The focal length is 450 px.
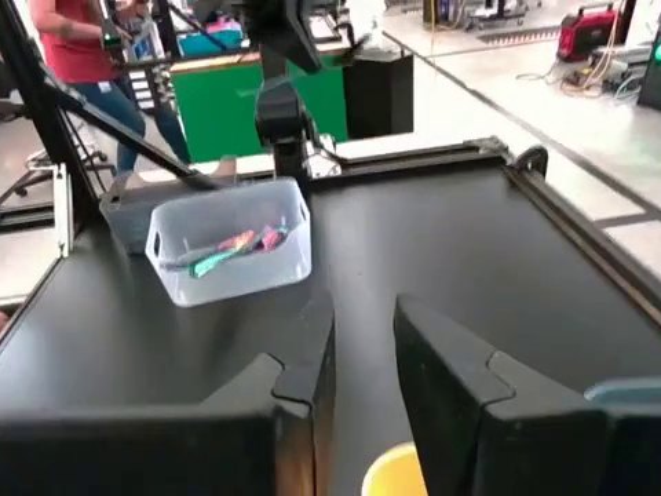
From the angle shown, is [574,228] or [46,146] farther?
[46,146]

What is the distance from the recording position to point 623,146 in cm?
285.5

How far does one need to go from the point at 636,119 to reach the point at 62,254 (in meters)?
3.720

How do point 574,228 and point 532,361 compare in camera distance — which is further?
point 574,228

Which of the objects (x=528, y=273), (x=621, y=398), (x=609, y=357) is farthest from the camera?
(x=528, y=273)

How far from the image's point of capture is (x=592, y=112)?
3.377m

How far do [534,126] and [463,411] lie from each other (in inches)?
142.43

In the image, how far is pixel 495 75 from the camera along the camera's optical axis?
4477 millimetres

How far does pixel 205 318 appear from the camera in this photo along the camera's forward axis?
525 mm

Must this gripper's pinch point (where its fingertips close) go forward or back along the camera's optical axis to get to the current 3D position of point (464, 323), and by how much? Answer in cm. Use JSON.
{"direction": "forward", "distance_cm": 37.2}

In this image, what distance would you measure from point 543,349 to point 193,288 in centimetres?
38.5

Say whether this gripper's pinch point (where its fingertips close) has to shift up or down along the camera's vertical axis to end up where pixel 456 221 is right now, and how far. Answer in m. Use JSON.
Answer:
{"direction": "up", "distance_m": 0.057}

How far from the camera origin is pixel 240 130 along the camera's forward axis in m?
1.997

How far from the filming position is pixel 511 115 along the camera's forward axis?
3.484 meters

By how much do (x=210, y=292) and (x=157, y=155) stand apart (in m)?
0.302

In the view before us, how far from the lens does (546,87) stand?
3977 mm

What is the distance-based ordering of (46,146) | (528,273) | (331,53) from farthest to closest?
(331,53), (46,146), (528,273)

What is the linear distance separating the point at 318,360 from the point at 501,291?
0.489m

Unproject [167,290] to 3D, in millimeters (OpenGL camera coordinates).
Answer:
(-199, -51, -538)

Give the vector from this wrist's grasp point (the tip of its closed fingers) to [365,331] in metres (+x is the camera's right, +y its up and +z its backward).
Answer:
(0.030, -0.071, -0.374)

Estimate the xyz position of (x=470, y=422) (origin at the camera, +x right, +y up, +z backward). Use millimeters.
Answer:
(20, -25, -65)

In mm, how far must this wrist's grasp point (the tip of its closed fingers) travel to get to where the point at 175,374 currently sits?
401

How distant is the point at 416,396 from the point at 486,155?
0.772m

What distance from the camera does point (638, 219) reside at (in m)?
2.143

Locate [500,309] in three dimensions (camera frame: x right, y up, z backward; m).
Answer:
(0.186, -0.067, -0.494)

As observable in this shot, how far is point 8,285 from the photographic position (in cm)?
214.1
